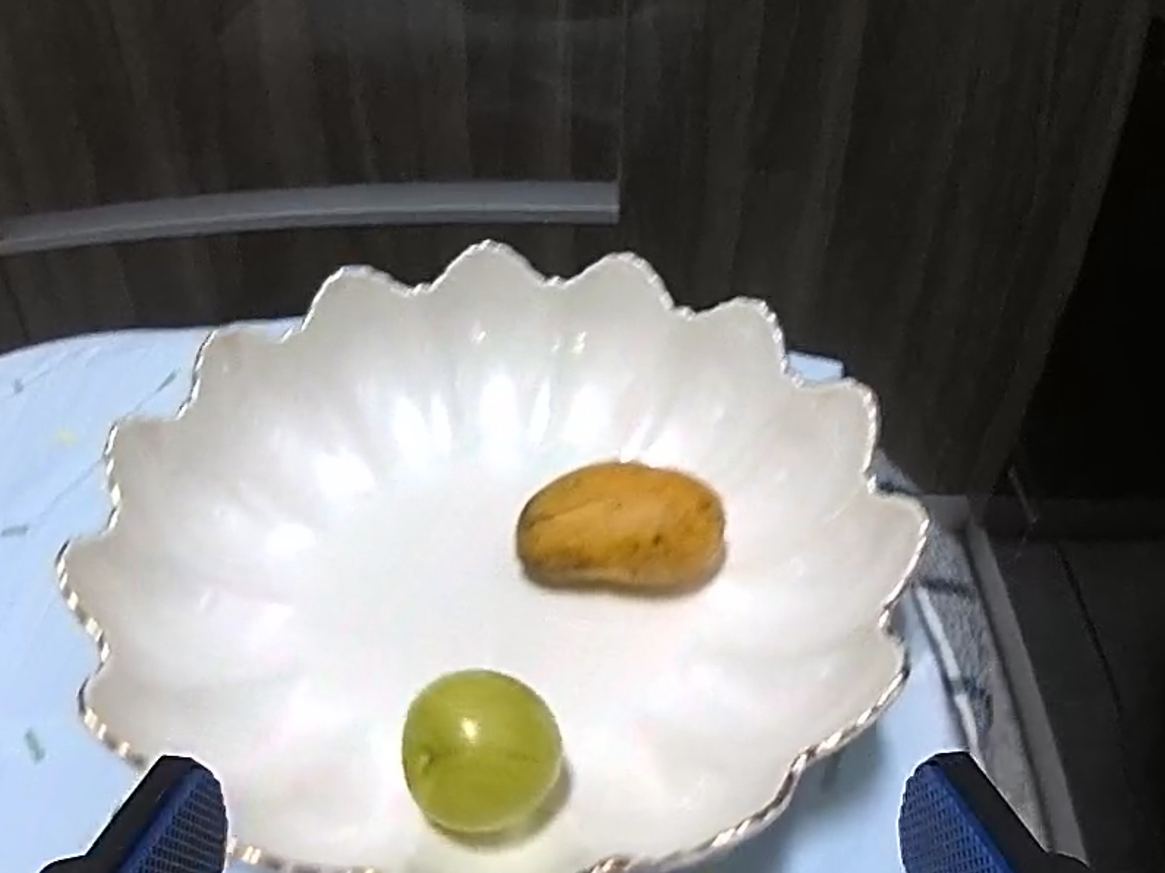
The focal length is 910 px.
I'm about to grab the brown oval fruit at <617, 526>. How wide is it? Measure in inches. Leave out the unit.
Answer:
1.8
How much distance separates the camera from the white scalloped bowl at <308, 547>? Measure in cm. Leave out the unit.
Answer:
35.6
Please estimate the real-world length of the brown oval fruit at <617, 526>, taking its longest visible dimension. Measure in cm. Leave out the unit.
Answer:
7.5
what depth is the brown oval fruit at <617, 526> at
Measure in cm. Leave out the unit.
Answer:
32.0
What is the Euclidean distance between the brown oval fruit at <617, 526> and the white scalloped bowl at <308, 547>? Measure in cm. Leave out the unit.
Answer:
12.7
